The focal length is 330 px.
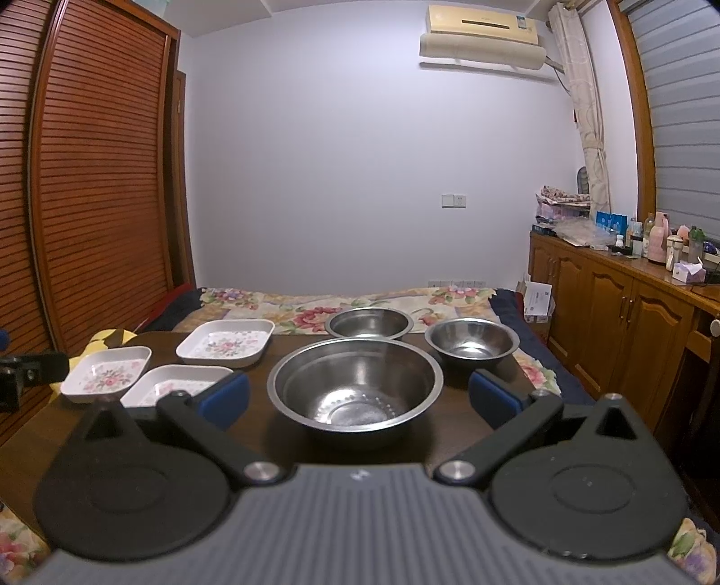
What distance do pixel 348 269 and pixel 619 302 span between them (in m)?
1.736

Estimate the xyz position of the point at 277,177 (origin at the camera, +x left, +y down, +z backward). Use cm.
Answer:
(60.2, -82.0, -218.5)

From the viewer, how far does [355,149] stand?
6.920ft

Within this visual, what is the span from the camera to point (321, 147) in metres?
2.115

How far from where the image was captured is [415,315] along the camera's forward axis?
53.98 inches

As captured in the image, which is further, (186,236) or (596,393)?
(186,236)

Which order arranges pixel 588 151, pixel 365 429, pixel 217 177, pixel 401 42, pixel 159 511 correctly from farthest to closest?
pixel 217 177
pixel 401 42
pixel 588 151
pixel 365 429
pixel 159 511

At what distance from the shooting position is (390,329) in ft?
1.695

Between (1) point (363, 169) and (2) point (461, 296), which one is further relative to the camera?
(1) point (363, 169)

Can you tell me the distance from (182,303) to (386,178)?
1.514m

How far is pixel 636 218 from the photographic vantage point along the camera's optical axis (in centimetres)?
137.9

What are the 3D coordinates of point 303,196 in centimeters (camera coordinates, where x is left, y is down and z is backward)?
(41.4, -68.0, -222.0)

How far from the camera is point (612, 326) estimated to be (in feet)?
3.993

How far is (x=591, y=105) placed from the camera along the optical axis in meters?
1.506

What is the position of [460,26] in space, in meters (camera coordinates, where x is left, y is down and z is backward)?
(-0.662, -1.824, -1.639)

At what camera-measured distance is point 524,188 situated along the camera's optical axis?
209.9 cm

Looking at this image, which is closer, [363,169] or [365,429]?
[365,429]

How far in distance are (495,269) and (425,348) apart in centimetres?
200.4

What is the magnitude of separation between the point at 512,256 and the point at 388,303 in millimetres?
1262

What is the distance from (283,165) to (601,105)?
88.91 inches

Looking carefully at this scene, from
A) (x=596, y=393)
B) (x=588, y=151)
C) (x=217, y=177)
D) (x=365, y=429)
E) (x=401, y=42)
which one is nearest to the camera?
(x=365, y=429)

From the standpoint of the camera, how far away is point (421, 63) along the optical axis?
189.9cm

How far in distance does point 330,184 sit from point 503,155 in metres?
1.238
